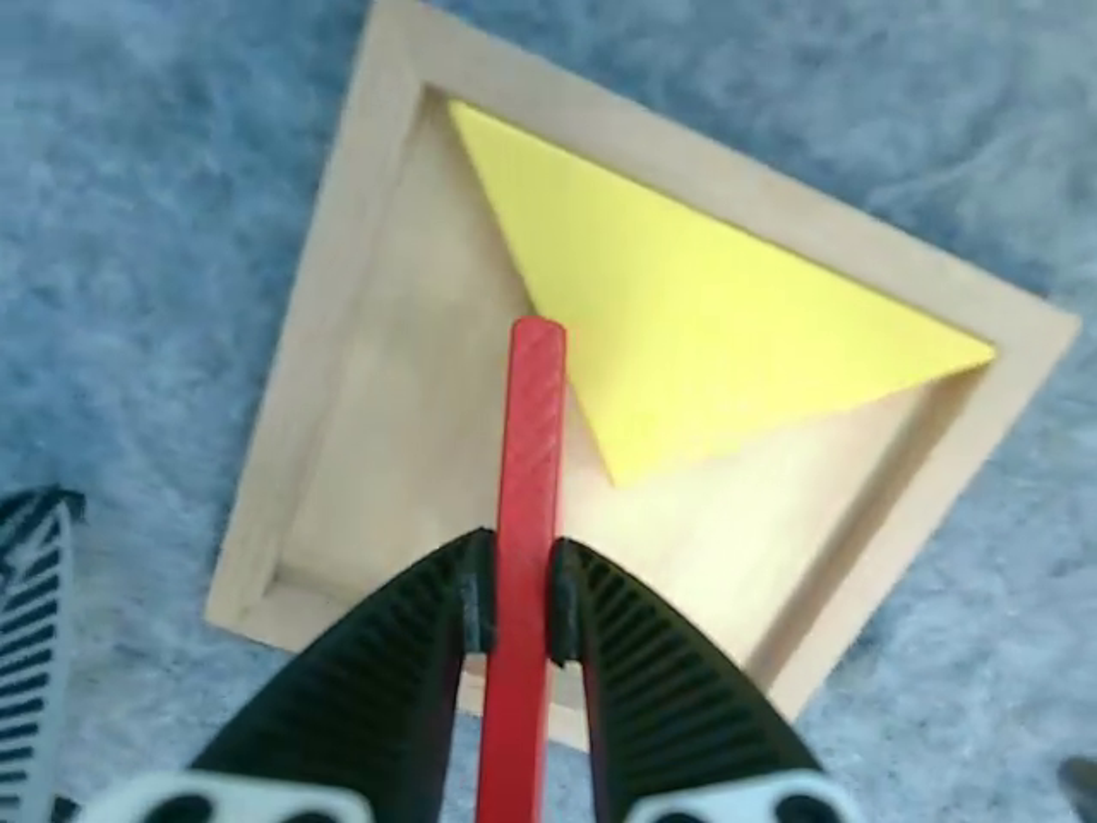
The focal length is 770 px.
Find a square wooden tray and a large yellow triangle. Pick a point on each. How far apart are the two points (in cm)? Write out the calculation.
Square wooden tray: pixel (309, 378), depth ≈ 13.2 cm
Large yellow triangle: pixel (688, 326), depth ≈ 12.4 cm
Difference in the image plane ≈ 6.4 cm
Depth difference = 13.2 − 12.4 = 0.8 cm
Distance = √(difference in the image plane² + depth difference²) = √(6.4² + 0.8²) = 6.4 cm
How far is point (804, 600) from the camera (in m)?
0.156
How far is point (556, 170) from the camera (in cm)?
11.5
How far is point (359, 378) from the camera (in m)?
0.138
